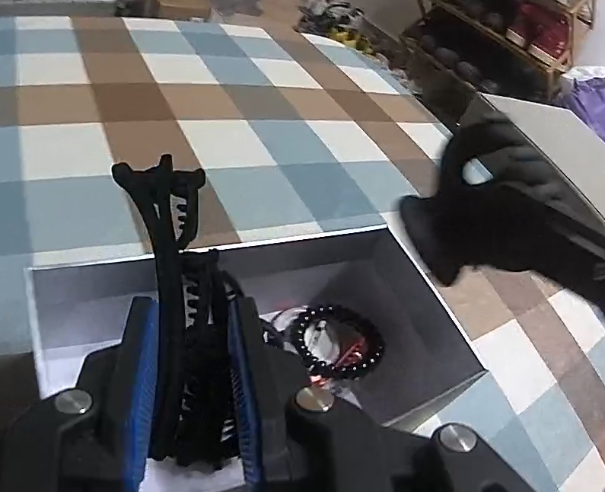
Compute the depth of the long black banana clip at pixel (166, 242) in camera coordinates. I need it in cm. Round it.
13 cm
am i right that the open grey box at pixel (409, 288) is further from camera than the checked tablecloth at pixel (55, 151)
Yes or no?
no
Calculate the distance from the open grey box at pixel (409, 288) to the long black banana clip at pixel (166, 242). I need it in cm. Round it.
15 cm
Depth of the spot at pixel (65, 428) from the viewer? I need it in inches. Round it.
3 in
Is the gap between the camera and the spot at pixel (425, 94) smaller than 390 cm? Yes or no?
yes
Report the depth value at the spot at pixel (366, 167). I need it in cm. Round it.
41 cm
